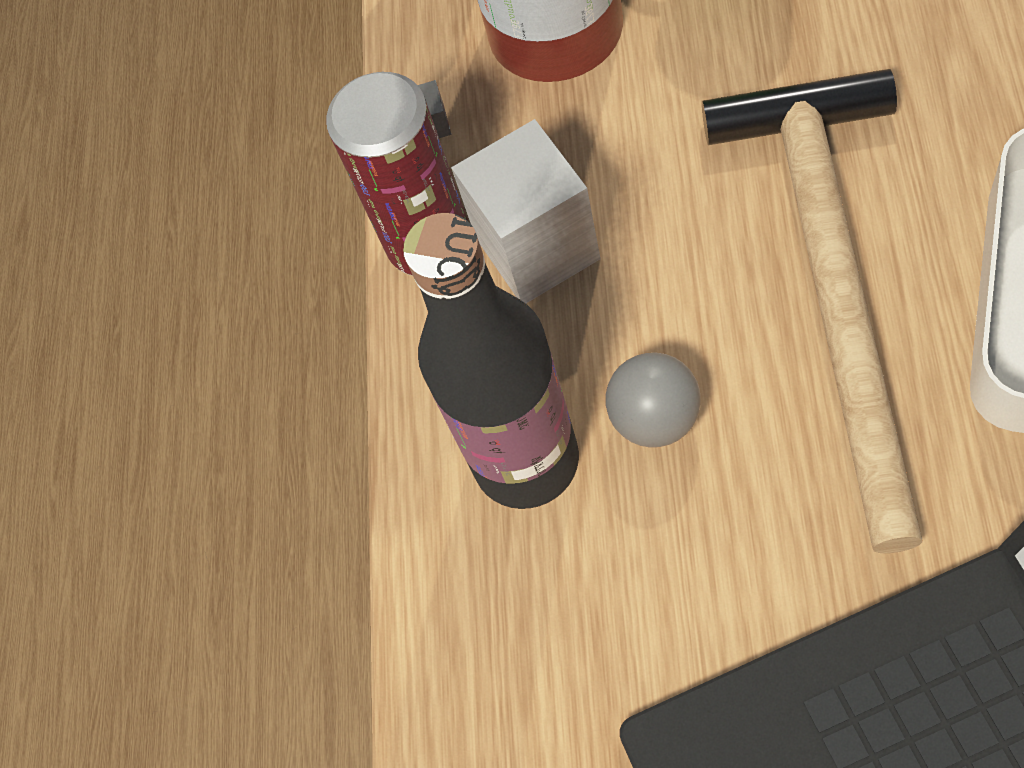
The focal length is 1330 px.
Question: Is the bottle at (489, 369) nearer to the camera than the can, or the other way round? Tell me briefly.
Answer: The bottle, by the look of it.

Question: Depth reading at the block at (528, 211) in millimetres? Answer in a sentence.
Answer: The camera is 714 millimeters from the block at (528, 211).

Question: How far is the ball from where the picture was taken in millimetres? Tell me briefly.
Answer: Depth: 687 millimeters.

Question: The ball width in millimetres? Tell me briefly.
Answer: Roughly 50 millimeters.

